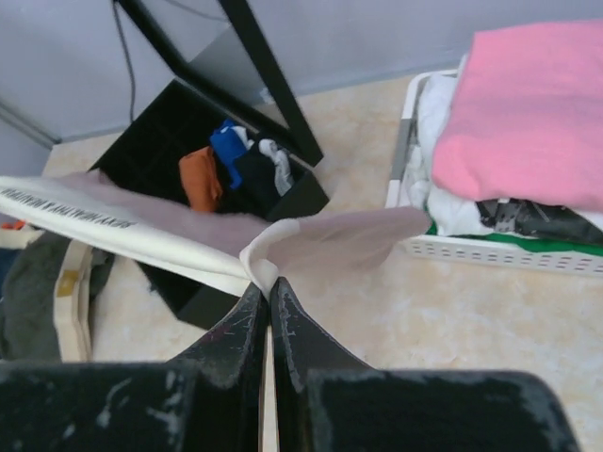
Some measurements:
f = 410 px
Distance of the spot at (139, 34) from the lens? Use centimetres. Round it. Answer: Roughly 62 centimetres.
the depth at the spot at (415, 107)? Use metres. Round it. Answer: Roughly 0.47 metres.
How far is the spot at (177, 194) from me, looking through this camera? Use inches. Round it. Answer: Roughly 24 inches.
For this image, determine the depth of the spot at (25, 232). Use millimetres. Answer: Roughly 736 millimetres.
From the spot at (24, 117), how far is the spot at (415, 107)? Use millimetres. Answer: Roughly 833 millimetres.
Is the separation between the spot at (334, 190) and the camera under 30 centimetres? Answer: No.
